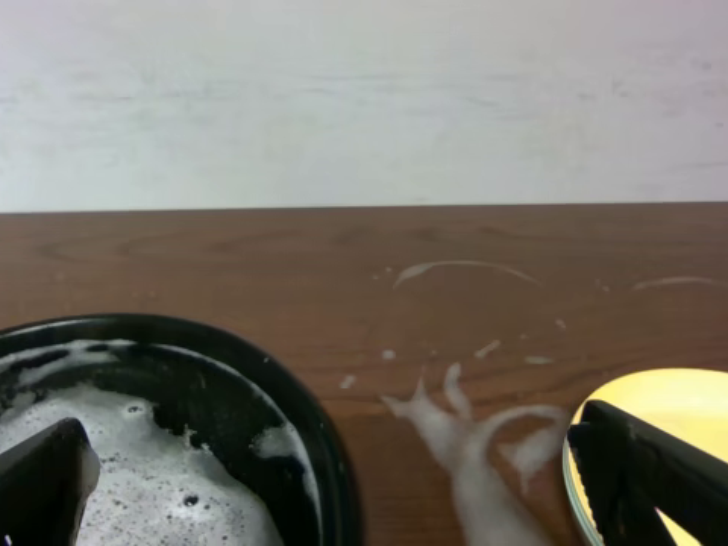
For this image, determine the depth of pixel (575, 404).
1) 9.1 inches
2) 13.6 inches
2
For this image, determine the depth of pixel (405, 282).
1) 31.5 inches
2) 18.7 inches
2
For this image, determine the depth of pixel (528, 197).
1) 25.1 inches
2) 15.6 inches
1
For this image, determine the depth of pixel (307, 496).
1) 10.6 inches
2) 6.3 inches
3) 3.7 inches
1
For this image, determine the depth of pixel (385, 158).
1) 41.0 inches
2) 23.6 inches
2
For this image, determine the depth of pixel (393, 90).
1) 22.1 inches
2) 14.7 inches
1
